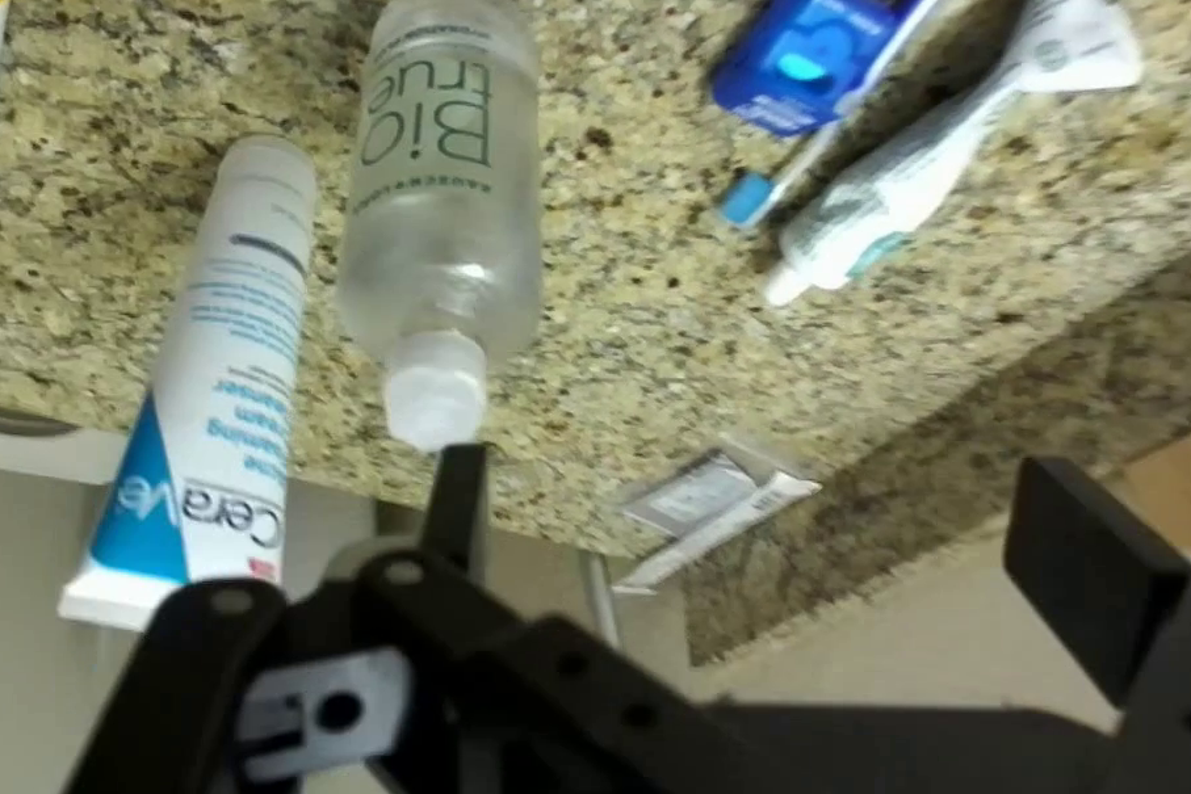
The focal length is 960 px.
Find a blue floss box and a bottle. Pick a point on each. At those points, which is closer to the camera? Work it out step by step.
Blue floss box: pixel (806, 51), depth ≈ 33.8 cm
Bottle: pixel (444, 197), depth ≈ 27.1 cm
Depths: 27.1 < 33.8
Closer: bottle
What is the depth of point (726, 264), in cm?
45.5
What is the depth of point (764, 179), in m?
0.41
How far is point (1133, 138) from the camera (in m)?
0.40
